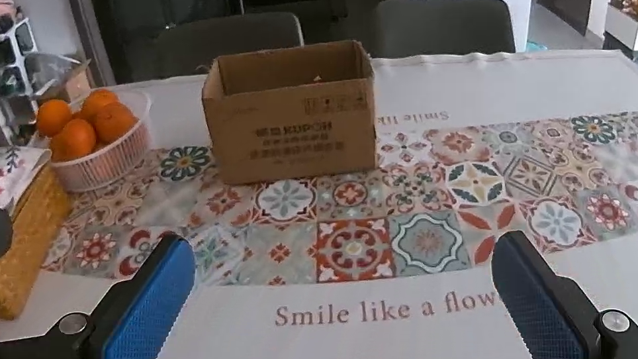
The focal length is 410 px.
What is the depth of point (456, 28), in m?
0.958
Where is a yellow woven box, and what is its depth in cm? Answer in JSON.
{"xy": [18, 245], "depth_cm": 41.4}
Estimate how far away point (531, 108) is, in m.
0.714
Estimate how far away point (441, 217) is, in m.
0.515
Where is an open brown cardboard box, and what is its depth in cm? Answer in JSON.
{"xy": [293, 119], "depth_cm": 53.9}
